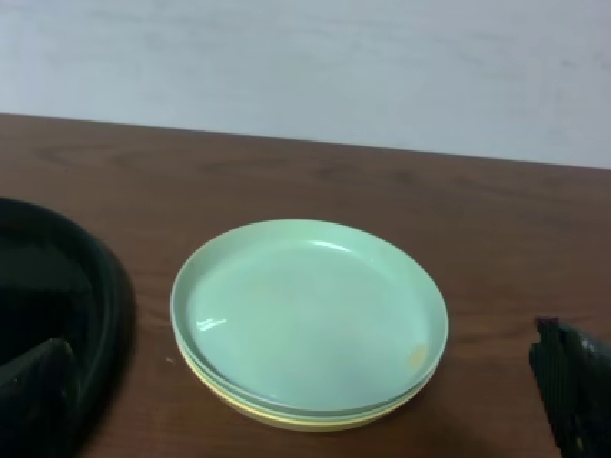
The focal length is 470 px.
* **left-right and up-down from the tool axis to the yellow plate at (316,427):** Right: 1.3 cm, down: 14.7 cm.
* **the yellow plate at (316,427) depth (from camera):** 25.2 cm.
